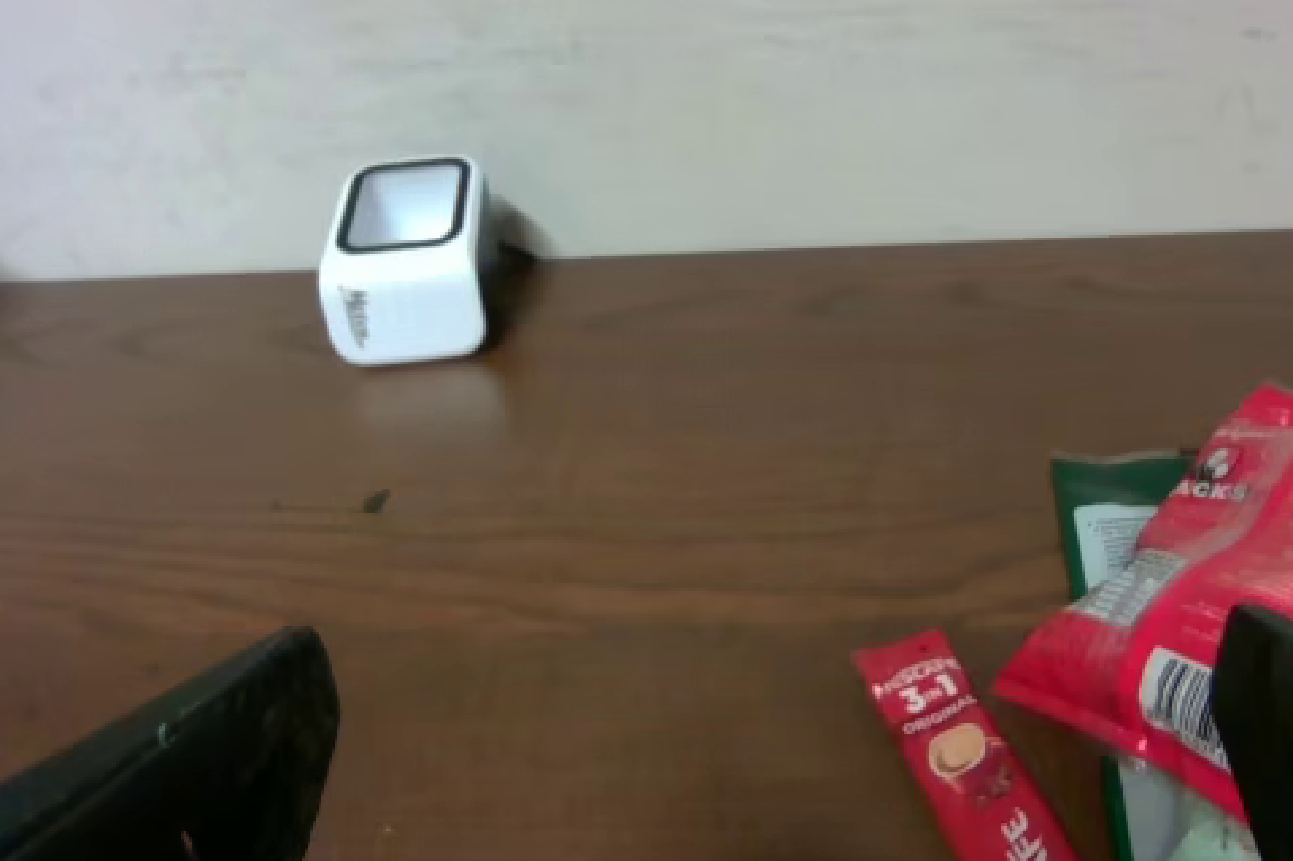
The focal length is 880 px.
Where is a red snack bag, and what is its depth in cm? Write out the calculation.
Location: (921, 676)
Endpoints: (921, 782), (997, 737)
Span in pixels = √((997 − 921)² + (782 − 737)²) = 88 px
Real span ≈ 2.6 cm
Depth = focal length × real span / span in pixels = 880 × 2.6 / 88 = 26.0 cm
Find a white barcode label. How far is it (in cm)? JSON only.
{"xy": [1175, 676], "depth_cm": 23.1}
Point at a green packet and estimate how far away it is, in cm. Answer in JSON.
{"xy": [1108, 489], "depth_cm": 37.0}
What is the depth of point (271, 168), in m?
0.61
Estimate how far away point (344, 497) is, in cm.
40.6
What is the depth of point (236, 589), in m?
0.36
